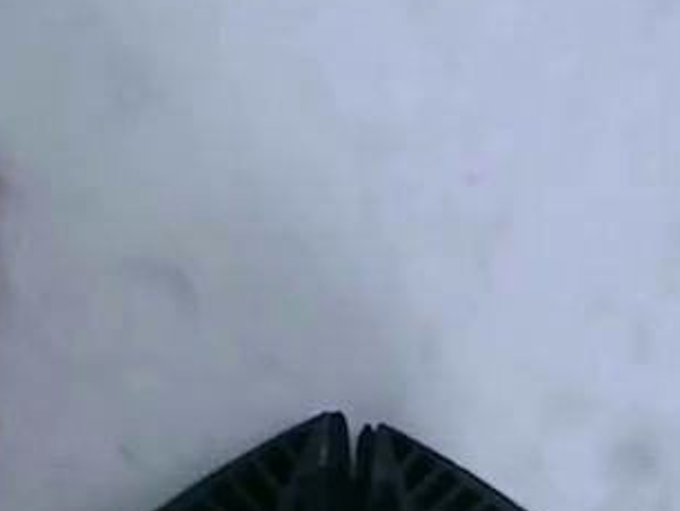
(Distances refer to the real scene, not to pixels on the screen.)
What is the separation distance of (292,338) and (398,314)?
0.53 inches

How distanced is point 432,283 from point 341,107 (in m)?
0.03

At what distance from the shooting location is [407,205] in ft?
0.41

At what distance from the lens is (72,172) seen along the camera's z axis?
0.13 meters

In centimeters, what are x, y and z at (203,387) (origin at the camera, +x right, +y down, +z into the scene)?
(-1.7, 1.6, 12.4)

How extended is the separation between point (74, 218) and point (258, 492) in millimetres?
41

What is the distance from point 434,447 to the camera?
12.2cm

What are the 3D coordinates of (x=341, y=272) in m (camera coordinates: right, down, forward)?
(0.000, 0.002, 0.125)

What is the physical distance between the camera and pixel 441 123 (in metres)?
0.13

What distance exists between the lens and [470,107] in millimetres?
126

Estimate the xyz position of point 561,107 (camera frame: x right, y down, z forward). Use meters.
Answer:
(0.028, -0.019, 0.125)

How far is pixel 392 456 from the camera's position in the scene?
0.378 feet

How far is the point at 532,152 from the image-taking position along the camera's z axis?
0.12m

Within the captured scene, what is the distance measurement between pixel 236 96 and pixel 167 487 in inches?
1.94

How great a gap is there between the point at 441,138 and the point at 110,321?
0.154 feet

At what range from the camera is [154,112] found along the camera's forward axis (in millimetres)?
127

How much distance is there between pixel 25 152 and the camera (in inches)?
5.03

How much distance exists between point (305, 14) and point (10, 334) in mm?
54
